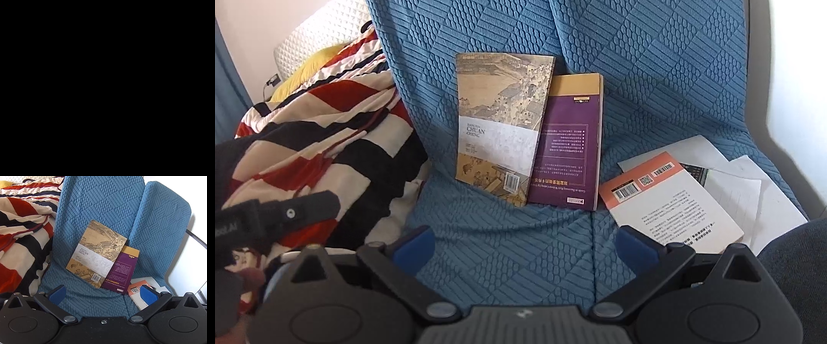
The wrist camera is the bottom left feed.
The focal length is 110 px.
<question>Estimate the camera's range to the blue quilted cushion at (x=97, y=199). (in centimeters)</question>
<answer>44.7 centimeters</answer>
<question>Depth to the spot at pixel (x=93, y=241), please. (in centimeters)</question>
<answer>50.7 centimeters</answer>
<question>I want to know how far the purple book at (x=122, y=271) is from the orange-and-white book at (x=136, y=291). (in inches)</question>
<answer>5.2 inches</answer>
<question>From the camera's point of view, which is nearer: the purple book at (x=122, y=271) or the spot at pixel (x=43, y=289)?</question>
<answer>the spot at pixel (x=43, y=289)</answer>
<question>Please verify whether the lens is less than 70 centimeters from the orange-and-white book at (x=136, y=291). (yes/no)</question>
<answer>yes</answer>
